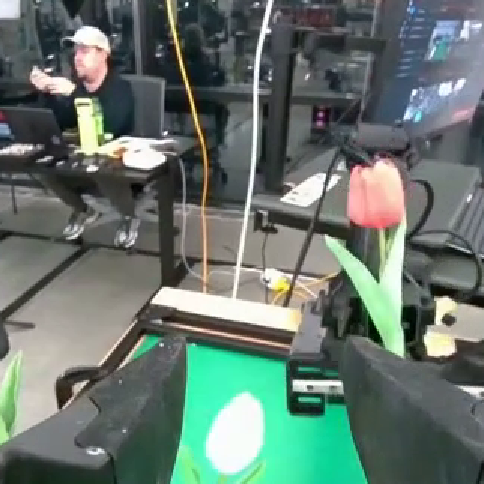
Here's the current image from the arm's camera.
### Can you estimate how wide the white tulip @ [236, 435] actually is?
around 3.3 centimetres

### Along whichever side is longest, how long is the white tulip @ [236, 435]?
around 4.8 centimetres

